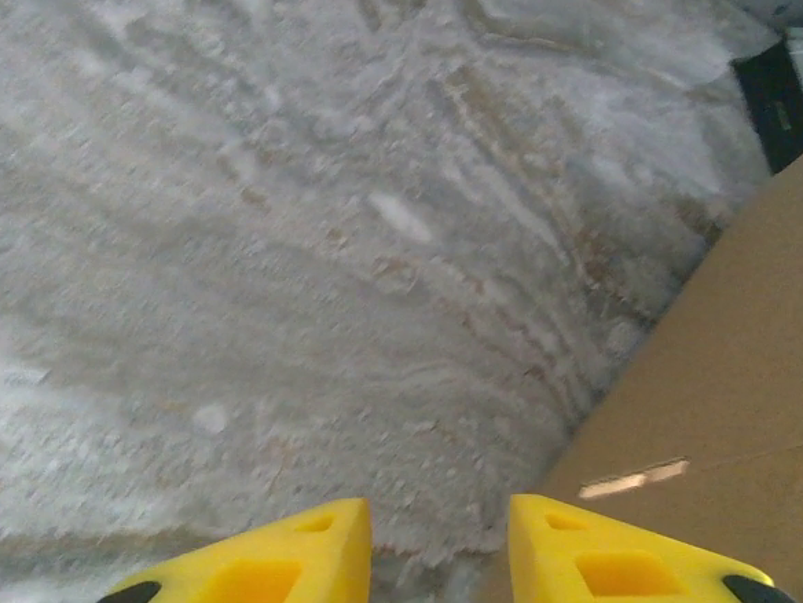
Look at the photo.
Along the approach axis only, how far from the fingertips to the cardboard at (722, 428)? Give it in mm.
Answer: about 70 mm
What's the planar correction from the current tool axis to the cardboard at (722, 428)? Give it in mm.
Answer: 91 mm to the right, 31 mm down
